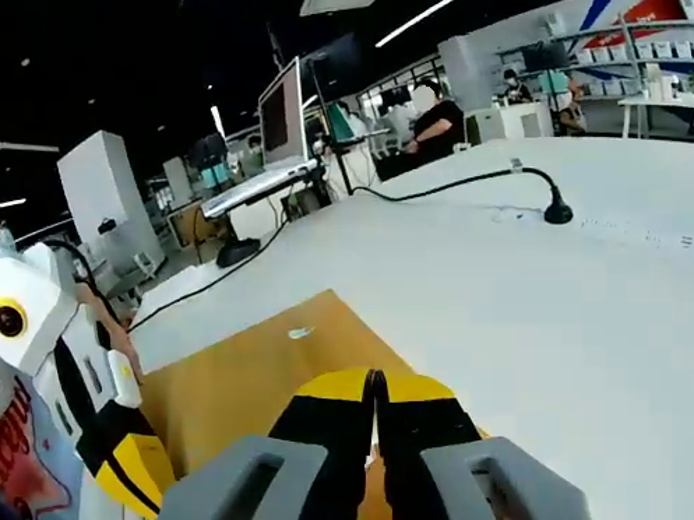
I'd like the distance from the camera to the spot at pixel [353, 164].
1973mm

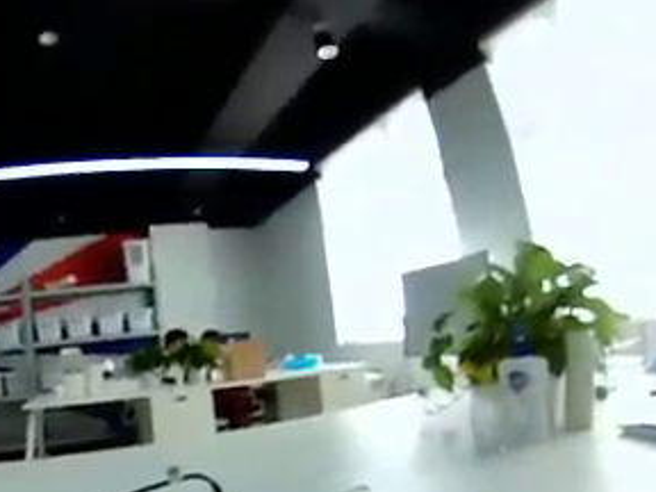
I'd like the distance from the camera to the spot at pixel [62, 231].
4737mm

